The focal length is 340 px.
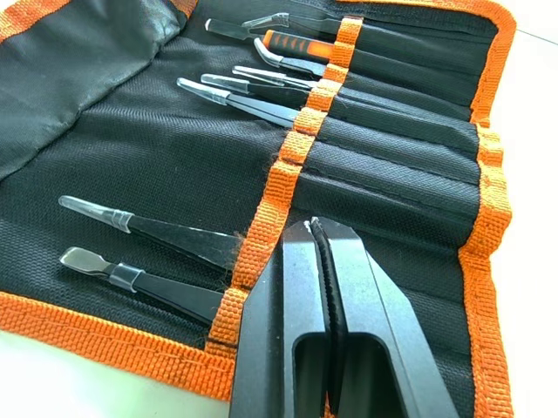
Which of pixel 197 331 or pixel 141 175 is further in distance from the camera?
pixel 141 175

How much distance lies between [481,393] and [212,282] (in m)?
0.08

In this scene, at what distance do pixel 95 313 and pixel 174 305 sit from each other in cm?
2.2

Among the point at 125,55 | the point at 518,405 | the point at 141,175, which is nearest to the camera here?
the point at 518,405

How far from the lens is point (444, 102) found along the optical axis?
0.15 metres

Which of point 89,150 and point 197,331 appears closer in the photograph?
point 197,331

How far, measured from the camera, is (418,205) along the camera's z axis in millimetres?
109

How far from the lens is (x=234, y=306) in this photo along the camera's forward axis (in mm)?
91

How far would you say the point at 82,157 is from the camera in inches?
4.64

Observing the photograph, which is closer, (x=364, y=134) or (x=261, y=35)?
(x=364, y=134)

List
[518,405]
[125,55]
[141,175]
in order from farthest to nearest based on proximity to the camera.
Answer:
1. [125,55]
2. [141,175]
3. [518,405]

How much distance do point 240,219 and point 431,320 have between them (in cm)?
6.4

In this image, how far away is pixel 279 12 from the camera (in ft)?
0.57

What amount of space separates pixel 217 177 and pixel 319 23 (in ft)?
0.34

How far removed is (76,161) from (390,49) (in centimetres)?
14.1

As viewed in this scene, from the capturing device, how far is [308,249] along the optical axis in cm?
7.6

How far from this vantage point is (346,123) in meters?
0.13

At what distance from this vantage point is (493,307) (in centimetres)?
10.0

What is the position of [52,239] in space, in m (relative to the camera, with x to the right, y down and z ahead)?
(-0.069, 0.010, 0.103)

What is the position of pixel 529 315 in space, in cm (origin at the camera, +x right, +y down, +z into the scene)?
(7.5, 3.3, 10.3)

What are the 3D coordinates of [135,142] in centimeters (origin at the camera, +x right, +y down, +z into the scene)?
(-5.2, -2.3, 12.2)

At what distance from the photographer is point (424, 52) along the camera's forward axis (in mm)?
158
